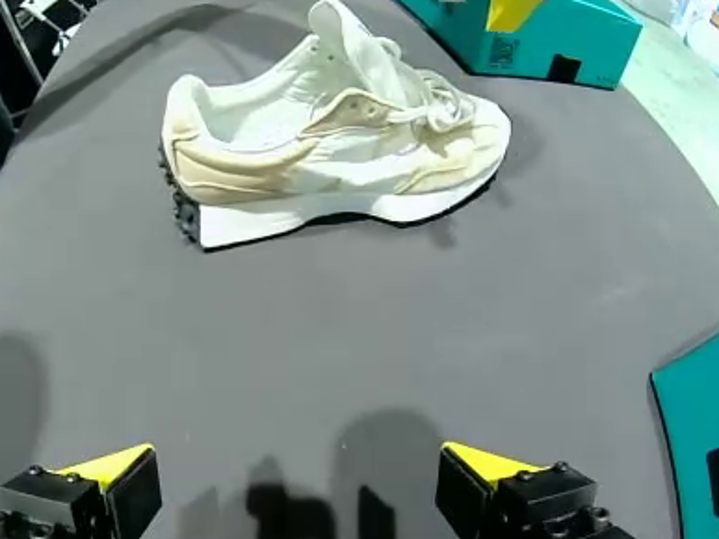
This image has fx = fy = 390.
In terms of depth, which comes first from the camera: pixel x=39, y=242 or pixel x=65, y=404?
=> pixel x=65, y=404
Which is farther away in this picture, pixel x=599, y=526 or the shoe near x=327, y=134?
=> the shoe near x=327, y=134
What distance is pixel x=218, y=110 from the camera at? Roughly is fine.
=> 254 mm
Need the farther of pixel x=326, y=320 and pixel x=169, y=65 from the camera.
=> pixel x=169, y=65
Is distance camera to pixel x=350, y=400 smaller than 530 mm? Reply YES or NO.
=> YES
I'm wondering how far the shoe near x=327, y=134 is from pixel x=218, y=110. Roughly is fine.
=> 89 mm
